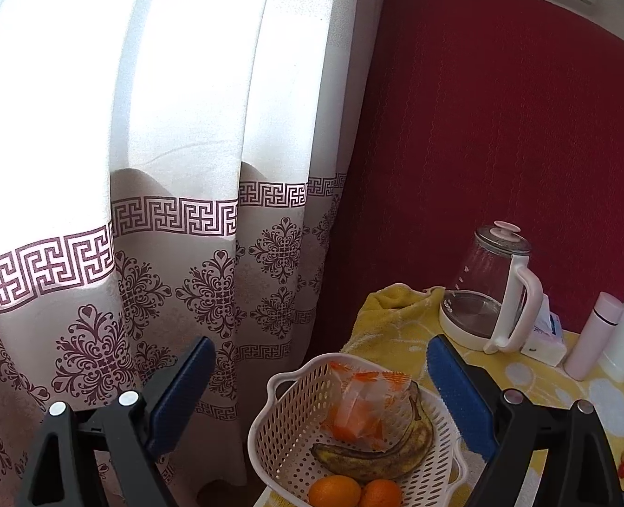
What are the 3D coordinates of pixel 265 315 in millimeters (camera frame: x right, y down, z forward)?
(-109, 146, 656)

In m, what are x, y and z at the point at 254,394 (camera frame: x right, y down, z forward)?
(-0.171, 0.411, 0.750)

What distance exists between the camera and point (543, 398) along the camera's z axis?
0.282 m

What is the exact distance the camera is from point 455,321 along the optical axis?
42.9 cm

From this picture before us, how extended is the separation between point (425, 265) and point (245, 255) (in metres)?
0.590

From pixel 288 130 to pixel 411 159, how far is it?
0.511 meters

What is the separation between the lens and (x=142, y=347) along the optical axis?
0.391 metres

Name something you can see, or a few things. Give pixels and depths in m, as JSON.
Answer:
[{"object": "bagged orange fruit", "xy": [364, 412], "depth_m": 0.220}, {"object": "spotted banana", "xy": [382, 456], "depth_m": 0.207}]

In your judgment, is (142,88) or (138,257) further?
(138,257)

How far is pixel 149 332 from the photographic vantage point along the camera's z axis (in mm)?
399

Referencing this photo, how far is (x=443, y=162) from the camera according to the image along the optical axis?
2.697 ft

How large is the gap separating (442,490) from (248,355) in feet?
1.986

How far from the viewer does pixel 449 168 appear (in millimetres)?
815

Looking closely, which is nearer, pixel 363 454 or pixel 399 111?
pixel 363 454

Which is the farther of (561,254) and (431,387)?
(561,254)

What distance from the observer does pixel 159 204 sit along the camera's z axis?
13.58 inches

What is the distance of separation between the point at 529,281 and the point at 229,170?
0.439 meters

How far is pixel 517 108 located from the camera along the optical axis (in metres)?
0.684
